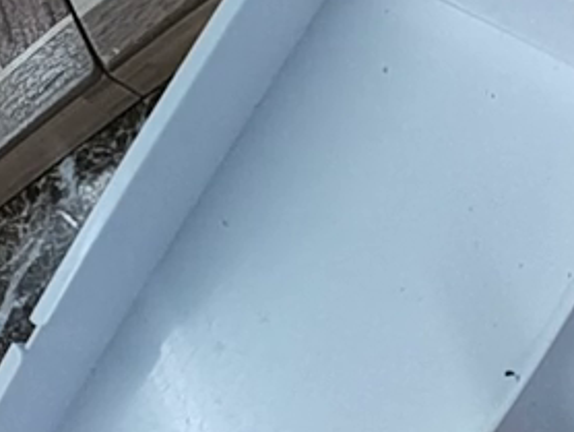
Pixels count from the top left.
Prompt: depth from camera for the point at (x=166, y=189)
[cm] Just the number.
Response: 18.1

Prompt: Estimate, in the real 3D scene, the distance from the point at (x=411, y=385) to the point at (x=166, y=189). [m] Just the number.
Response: 0.080

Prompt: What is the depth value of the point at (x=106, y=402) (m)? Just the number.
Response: 0.200

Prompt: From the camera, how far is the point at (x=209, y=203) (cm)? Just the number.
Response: 19.8

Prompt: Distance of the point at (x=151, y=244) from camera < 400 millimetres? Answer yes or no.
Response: Yes

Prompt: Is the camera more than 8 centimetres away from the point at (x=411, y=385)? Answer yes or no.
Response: Yes

